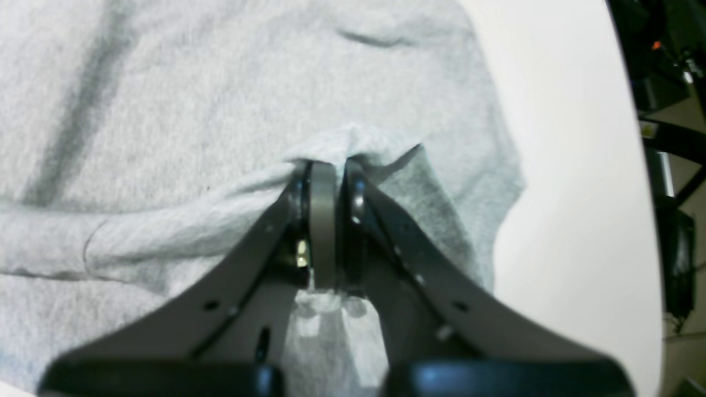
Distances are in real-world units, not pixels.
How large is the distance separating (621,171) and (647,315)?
127mm

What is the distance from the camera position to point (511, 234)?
0.23 m

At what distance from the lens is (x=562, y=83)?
0.902ft

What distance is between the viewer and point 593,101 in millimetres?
282

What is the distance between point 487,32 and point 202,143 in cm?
24.7

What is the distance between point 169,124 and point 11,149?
0.08 meters

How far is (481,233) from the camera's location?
21.8 centimetres

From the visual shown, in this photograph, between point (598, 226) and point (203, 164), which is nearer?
point (203, 164)

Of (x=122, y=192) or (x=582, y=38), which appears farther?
(x=582, y=38)

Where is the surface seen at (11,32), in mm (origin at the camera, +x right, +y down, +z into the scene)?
(-198, -96, 170)

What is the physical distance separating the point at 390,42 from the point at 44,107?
0.729 ft

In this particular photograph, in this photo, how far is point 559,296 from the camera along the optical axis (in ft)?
0.75

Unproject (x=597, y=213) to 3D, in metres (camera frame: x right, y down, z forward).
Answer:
(0.208, 0.012, 0.257)

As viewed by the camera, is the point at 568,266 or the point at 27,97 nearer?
the point at 27,97

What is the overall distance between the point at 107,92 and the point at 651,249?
439 millimetres

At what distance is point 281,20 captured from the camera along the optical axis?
21.4cm

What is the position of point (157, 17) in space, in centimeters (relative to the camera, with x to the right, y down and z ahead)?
(-12.6, -11.7, 19.3)

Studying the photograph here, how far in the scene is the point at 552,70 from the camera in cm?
27.4

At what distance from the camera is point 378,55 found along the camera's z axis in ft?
0.76

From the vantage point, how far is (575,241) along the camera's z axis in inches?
9.62

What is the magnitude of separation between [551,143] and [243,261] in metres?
0.28
